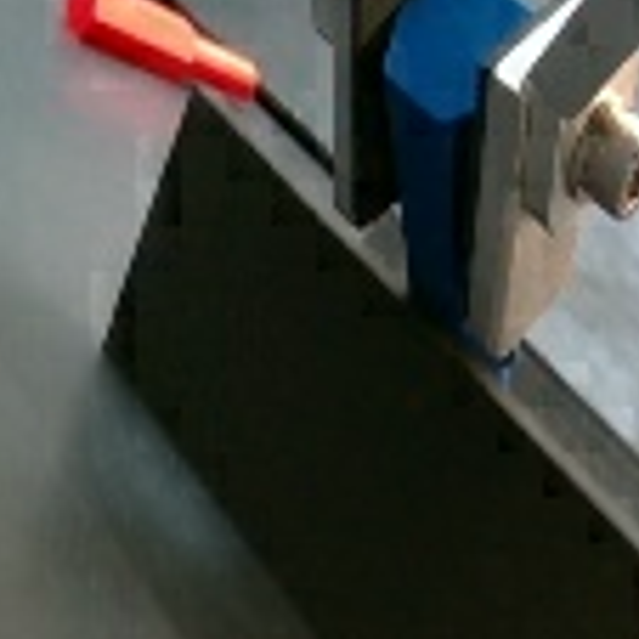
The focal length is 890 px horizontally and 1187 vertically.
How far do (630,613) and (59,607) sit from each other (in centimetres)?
8.6

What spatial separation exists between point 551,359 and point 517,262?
10.62 inches

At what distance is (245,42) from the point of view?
20.00 inches

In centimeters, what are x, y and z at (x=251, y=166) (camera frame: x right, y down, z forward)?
(-1.3, -2.2, 17.6)

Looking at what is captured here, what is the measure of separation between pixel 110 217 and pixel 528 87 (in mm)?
172

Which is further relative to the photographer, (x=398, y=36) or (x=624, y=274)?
(x=624, y=274)

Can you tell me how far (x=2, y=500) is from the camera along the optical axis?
14.6cm

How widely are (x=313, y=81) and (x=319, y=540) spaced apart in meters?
0.345

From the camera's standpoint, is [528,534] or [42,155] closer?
[528,534]

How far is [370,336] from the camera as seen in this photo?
158 millimetres

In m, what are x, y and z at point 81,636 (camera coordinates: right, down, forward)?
(-0.035, 0.036, 0.133)

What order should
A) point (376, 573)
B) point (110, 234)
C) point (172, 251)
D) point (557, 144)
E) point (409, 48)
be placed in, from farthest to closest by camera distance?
point (110, 234), point (172, 251), point (376, 573), point (409, 48), point (557, 144)

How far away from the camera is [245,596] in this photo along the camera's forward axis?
0.161 m

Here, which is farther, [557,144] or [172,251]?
[172,251]

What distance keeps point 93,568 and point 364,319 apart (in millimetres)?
56

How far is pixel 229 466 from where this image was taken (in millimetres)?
178

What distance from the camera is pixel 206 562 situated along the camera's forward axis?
0.532 feet

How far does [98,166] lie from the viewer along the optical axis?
284 mm

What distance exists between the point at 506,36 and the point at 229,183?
6.7 centimetres

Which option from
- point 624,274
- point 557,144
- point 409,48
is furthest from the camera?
point 624,274

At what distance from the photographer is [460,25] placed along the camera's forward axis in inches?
5.28

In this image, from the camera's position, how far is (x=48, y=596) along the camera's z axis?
0.135 meters

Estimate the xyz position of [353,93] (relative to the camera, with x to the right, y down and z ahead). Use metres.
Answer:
(0.005, -0.026, 0.139)
